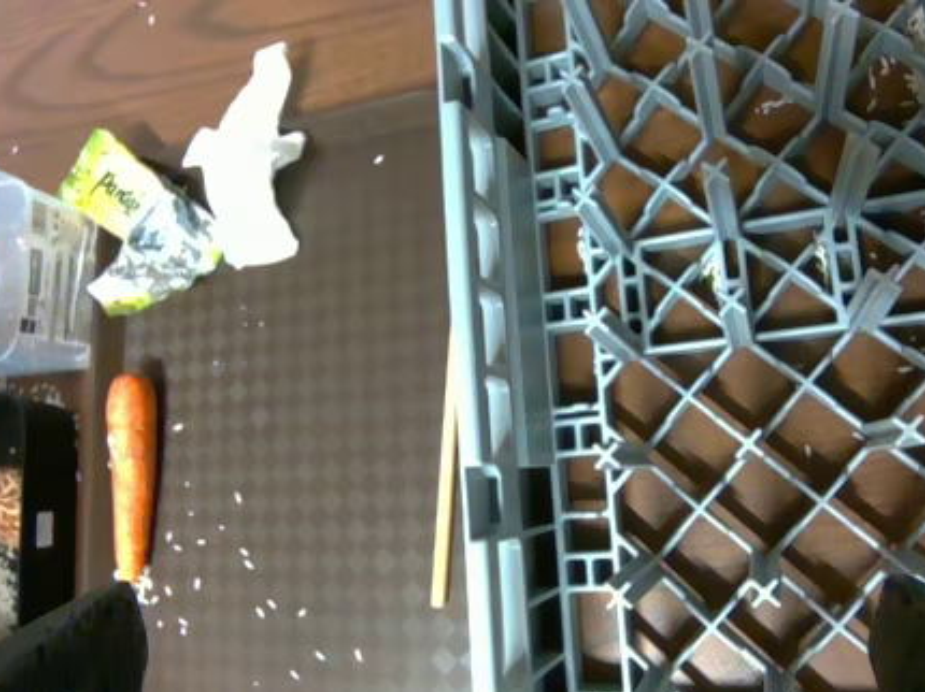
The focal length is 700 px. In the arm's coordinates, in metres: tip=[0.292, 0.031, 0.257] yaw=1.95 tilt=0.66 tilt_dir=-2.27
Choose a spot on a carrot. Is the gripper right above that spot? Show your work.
Carrot: at (132, 411)
Spot straight below the gripper: (704, 527)
Gap right in the image ≈ -0.353 m
Gap up in the image ≈ 0.065 m
Image right, in the arm's axes = (cos(yaw), sin(yaw)) = (cos(1.95), sin(1.95)) = (-0.370, 0.929)
Image up, in the arm's axes = (-sin(yaw), cos(yaw)) = (-0.929, -0.370)
Move = gap right × image right + gap up × image up = -0.353 × (-0.370, 0.929) + 0.065 × (-0.929, -0.370) = (0.070, -0.352) m
New position = tip + move = (0.292, 0.031) + (0.070, -0.352) = (0.362, -0.321) m
Distance to move = √(0.070² + (-0.352)²) = 0.359 m
Lined up (within 0.02 m)? 0.359 ≥ 0.02, so no
